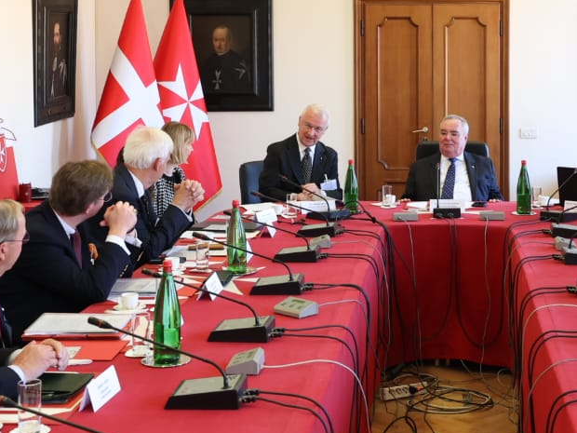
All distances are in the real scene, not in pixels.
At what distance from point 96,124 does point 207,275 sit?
410cm

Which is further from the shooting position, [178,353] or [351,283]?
[351,283]

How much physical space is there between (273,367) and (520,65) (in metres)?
6.35

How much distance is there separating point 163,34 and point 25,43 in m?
1.45

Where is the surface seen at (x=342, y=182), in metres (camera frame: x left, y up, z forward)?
(-0.48, 0.30, 9.01)

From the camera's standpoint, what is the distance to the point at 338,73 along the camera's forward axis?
29.4 ft

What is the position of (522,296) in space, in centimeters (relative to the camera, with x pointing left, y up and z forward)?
(-95, -33, 419)

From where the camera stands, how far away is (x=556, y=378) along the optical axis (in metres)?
2.89

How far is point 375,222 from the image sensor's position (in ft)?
18.0

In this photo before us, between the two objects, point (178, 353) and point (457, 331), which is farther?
point (457, 331)

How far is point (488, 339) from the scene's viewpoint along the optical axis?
538cm

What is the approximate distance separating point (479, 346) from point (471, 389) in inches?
11.5

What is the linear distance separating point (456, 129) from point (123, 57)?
3.03 m

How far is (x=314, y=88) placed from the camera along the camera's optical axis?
9.02 metres

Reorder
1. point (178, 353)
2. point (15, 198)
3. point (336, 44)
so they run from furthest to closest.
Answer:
point (336, 44), point (15, 198), point (178, 353)

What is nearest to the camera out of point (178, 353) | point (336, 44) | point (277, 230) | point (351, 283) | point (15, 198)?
point (178, 353)

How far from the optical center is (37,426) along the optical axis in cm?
260

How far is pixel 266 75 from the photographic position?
902cm

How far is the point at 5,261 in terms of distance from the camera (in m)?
3.37

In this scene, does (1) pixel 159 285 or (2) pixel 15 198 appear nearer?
(1) pixel 159 285

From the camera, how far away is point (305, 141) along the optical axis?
6.77 metres

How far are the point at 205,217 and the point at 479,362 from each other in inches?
168

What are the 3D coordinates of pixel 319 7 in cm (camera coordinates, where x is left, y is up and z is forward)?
(-27, 181, 892)
